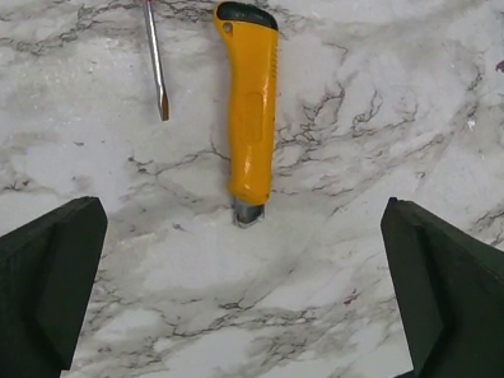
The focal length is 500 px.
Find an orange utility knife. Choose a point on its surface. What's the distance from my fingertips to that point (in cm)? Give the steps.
Where the fingertips would meet: pixel (242, 212), depth: about 14.9 cm
Orange utility knife: pixel (248, 28), depth: about 29.8 cm
Forward = object depth - fingertip depth = 29.8 - 14.9 = 14.9 cm
Right of the fingertips: about -0.3 cm
Down from the fingertips: about -9.0 cm
Total distance = sqrt(forward^2 + right^2 + down^2) = sqrt(14.9^2 + (-0.3)^2 + (-9.0)^2) = 17.4 cm
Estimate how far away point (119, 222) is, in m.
0.33
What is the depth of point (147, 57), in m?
0.31
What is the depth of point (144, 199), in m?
0.33
